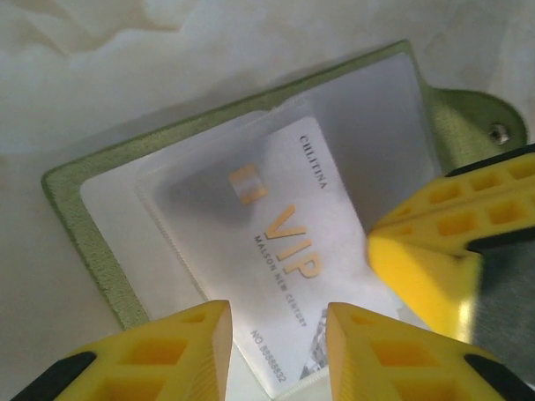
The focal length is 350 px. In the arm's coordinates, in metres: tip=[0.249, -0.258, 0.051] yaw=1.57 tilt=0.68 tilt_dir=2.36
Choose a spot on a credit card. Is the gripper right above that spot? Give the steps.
Credit card: pixel (291, 243)
Going straight down, the gripper lands at: (242, 295)
Error right in the picture ~ 0.014 m
Error up in the picture ~ 0.017 m
Picture right, in the arm's axes = (cos(yaw), sin(yaw)) = (cos(1.57), sin(1.57)) = (0.001, 1.000)
Picture up, in the arm's axes = (-sin(yaw), cos(yaw)) = (-1.000, 0.001)
Move = error right * picture right + error up * picture up = 0.014 * (0.001, 1.000) + 0.017 * (-1.000, 0.001) = (-0.017, 0.014) m
Goal = tip + move = (0.249, -0.258) + (-0.017, 0.014) = (0.232, -0.244) m
Length of the move = sqrt((-0.017)**2 + 0.014**2) = 0.022 m
Lined up (within 0.02 m)? 0.022 >= 0.02, so no
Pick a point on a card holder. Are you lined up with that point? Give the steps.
Card holder: pixel (89, 207)
Going straight down, the gripper lands at: (242, 295)
Error right in the picture ~ -0.045 m
Error up in the picture ~ 0.029 m
Picture right, in the arm's axes = (cos(yaw), sin(yaw)) = (cos(1.57), sin(1.57)) = (0.001, 1.000)
Picture up, in the arm's axes = (-sin(yaw), cos(yaw)) = (-1.000, 0.001)
Move = error right * picture right + error up * picture up = -0.045 * (0.001, 1.000) + 0.029 * (-1.000, 0.001) = (-0.029, -0.045) m
Goal = tip + move = (0.249, -0.258) + (-0.029, -0.045) = (0.220, -0.303) m
Length of the move = sqrt((-0.029)**2 + (-0.045)**2) = 0.054 m
Lined up (within 0.02 m)? 0.054 >= 0.02, so no
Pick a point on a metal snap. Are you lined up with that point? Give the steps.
Metal snap: pixel (500, 133)
Going straight down, the gripper lands at: (242, 295)
Error right in the picture ~ 0.147 m
Error up in the picture ~ 0.067 m
Picture right, in the arm's axes = (cos(yaw), sin(yaw)) = (cos(1.57), sin(1.57)) = (0.001, 1.000)
Picture up, in the arm's axes = (-sin(yaw), cos(yaw)) = (-1.000, 0.001)
Move = error right * picture right + error up * picture up = 0.147 * (0.001, 1.000) + 0.067 * (-1.000, 0.001) = (-0.067, 0.147) m
Goal = tip + move = (0.249, -0.258) + (-0.067, 0.147) = (0.182, -0.111) m
Length of the move = sqrt((-0.067)**2 + 0.147**2) = 0.162 m
Lined up (within 0.02 m)? 0.162 >= 0.02, so no
